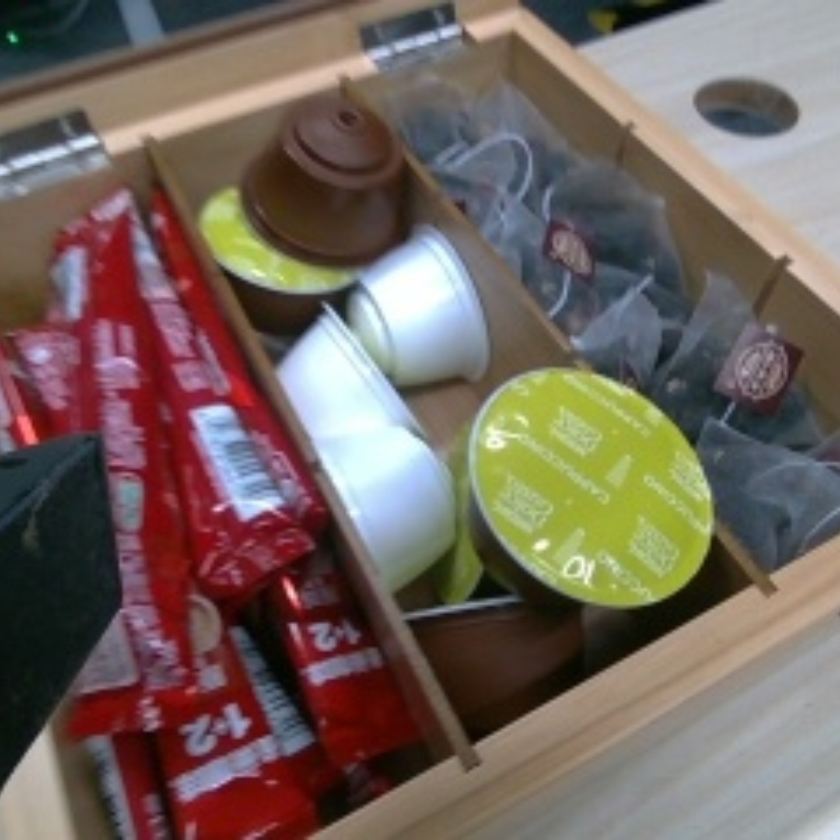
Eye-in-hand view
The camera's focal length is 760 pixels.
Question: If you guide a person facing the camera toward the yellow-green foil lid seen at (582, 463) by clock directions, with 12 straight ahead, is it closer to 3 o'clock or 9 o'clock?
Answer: 9 o'clock

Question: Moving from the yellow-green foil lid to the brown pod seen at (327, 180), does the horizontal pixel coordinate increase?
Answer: no

